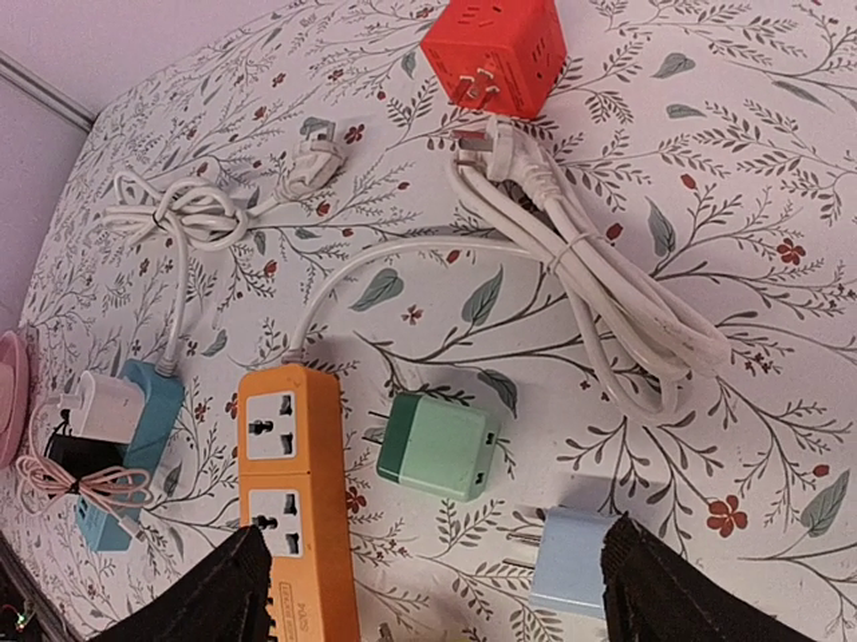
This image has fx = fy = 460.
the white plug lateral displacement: Left by 20.9cm.
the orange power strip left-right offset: Left by 6.7cm.
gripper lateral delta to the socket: Left by 18.7cm.
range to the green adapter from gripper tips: 9.3cm.
